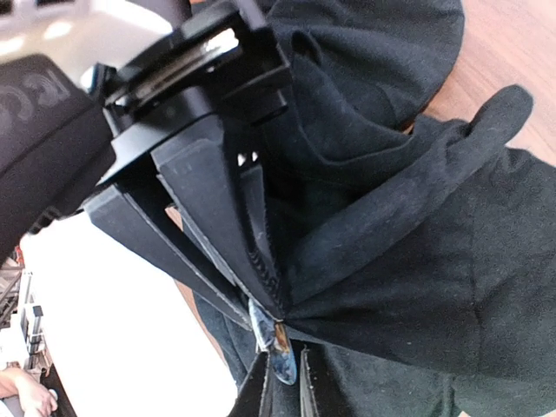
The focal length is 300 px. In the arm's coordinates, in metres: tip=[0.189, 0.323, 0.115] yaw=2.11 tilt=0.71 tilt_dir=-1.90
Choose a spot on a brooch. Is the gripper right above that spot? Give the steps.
Brooch: pixel (280, 358)
Spot straight below the gripper: (294, 359)
Gap right in the picture ≈ -0.005 m
Gap up in the picture ≈ -0.001 m
Picture right, in the arm's axes = (cos(yaw), sin(yaw)) = (cos(2.11), sin(2.11)) = (-0.513, 0.858)
Picture up, in the arm's axes = (-sin(yaw), cos(yaw)) = (-0.858, -0.513)
Move = gap right × picture right + gap up × picture up = -0.005 × (-0.513, 0.858) + (-0.001) × (-0.858, -0.513) = (0.003, -0.004) m
Goal = tip + move = (0.189, 0.323) + (0.003, -0.004) = (0.192, 0.319) m
Distance to move = √(0.003² + (-0.004)²) = 0.005 m
Lined up (within 0.02 m)? 0.005 < 0.02, so yes
